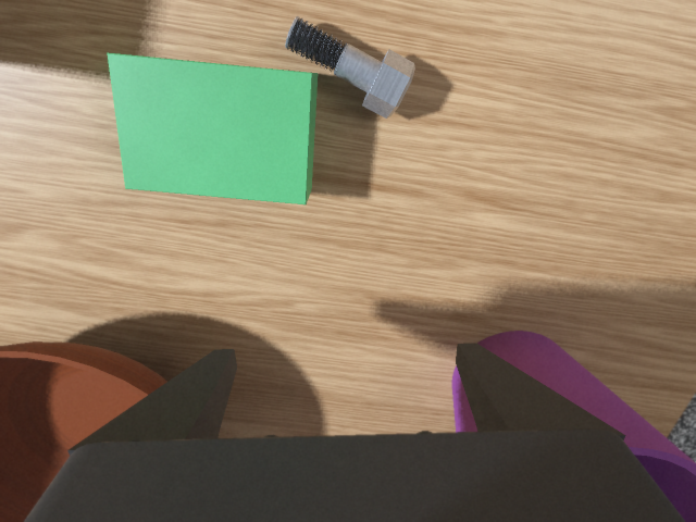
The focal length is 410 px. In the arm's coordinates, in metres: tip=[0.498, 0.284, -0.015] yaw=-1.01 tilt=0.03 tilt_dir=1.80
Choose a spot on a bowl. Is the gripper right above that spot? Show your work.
Bowl: at (57, 410)
Going straight down, the gripper lands at: (347, 285)
Offset right in the picture ≈ -0.163 m
Offset up in the picture ≈ -0.075 m
Picture right, in the arm's axes = (cos(yaw), sin(yaw)) = (cos(-1.01), sin(-1.01)) = (0.532, -0.847)
Picture up, in the arm's axes = (-sin(yaw), cos(yaw)) = (0.847, 0.532)
Move = offset right × picture right + offset up × picture up = -0.163 × (0.532, -0.847) + (-0.075) × (0.847, 0.532) = (-0.150, 0.098) m
New position = tip + move = (0.498, 0.284) + (-0.150, 0.098) = (0.348, 0.382) m
Distance to move = √((-0.150)² + 0.098²) = 0.179 m
Lined up (within 0.02 m)? 0.179 ≥ 0.02, so no
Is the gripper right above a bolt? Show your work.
Bolt: at (355, 66)
Going straight down, the gripper lands at: (347, 285)
Offset right in the picture ≈ 0.003 m
Offset up in the picture ≈ 0.096 m
Picture right, in the arm's axes = (cos(yaw), sin(yaw)) = (cos(-1.01), sin(-1.01)) = (0.532, -0.847)
Picture up, in the arm's axes = (-sin(yaw), cos(yaw)) = (0.847, 0.532)
Move = offset right × picture right + offset up × picture up = 0.003 × (0.532, -0.847) + 0.096 × (0.847, 0.532) = (0.083, 0.049) m
New position = tip + move = (0.498, 0.284) + (0.083, 0.049) = (0.581, 0.333) m
Distance to move = √(0.083² + 0.049²) = 0.096 m
Lined up (within 0.02 m)? 0.096 ≥ 0.02, so no
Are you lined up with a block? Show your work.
Block: at (214, 128)
Going straight down, the gripper lands at: (347, 285)
Offset right in the picture ≈ -0.046 m
Offset up in the picture ≈ 0.076 m
Picture right, in the arm's axes = (cos(yaw), sin(yaw)) = (cos(-1.01), sin(-1.01)) = (0.532, -0.847)
Picture up, in the arm's axes = (-sin(yaw), cos(yaw)) = (0.847, 0.532)
Move = offset right × picture right + offset up × picture up = -0.046 × (0.532, -0.847) + 0.076 × (0.847, 0.532) = (0.040, 0.079) m
New position = tip + move = (0.498, 0.284) + (0.040, 0.079) = (0.538, 0.363) m
Distance to move = √(0.040² + 0.079²) = 0.089 m
Lined up (within 0.02 m)? 0.089 ≥ 0.02, so no
